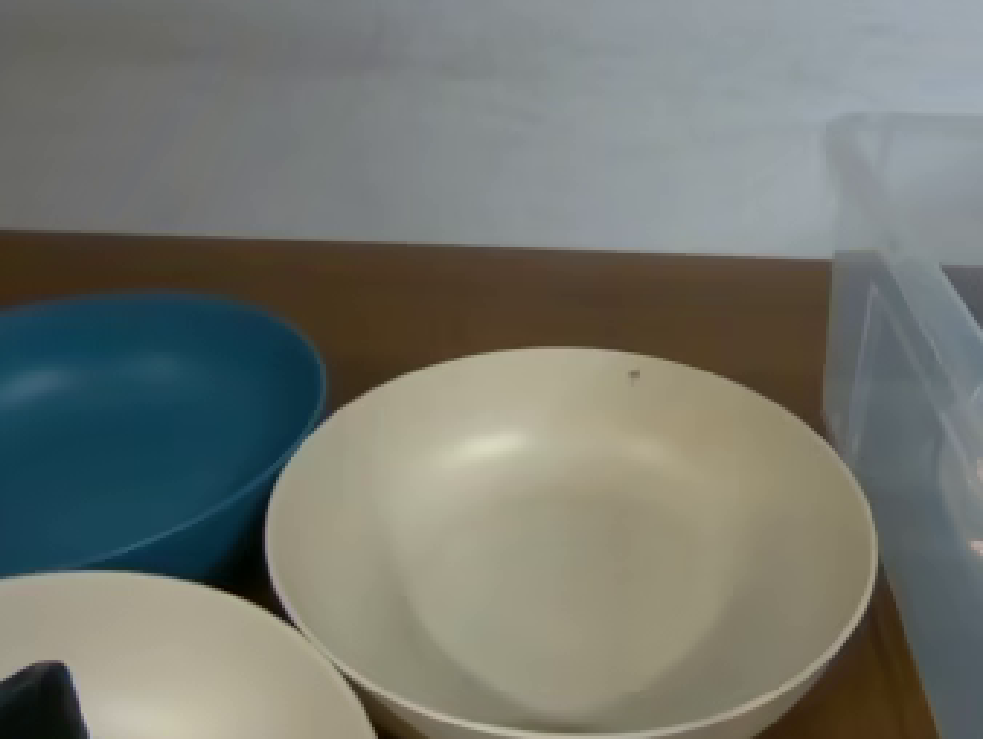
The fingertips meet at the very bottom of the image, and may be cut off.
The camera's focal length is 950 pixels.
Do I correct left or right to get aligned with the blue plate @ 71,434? I'd say left.
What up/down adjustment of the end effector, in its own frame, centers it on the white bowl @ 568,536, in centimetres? Go 14.7 cm down.
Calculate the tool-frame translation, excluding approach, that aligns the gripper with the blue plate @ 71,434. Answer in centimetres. The gripper should go 21.7 cm left and 13.9 cm down.
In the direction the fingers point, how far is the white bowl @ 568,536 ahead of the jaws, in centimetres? Approximately 23.5 cm.
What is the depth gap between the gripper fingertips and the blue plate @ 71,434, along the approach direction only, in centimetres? About 30.0 cm.
